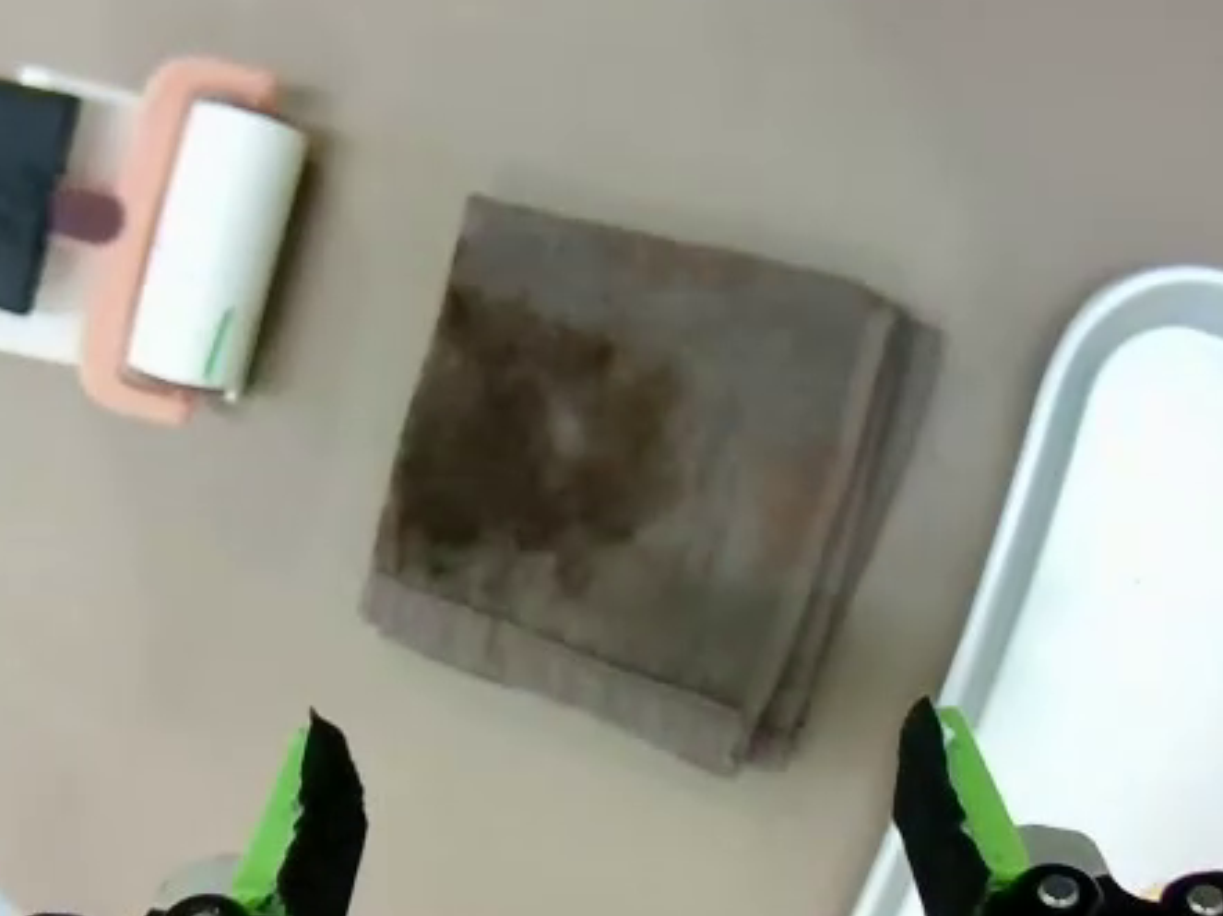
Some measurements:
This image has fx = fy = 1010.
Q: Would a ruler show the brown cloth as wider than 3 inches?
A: yes
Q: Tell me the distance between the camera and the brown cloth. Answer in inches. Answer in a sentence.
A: From where the picture was taken, the brown cloth is about 13.1 inches away.
